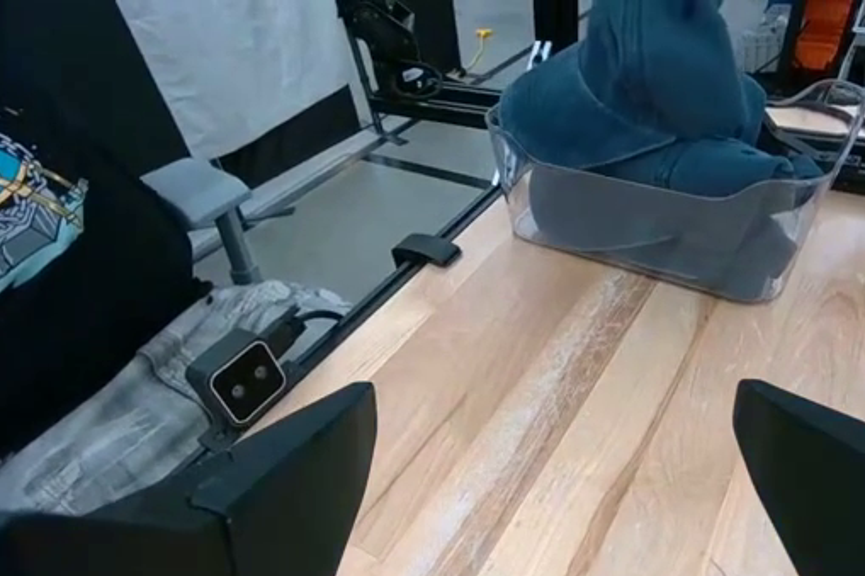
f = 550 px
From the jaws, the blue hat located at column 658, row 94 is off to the right as seen in the photo.
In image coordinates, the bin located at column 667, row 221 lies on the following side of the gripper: right.
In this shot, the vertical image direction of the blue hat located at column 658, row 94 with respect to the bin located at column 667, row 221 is up.
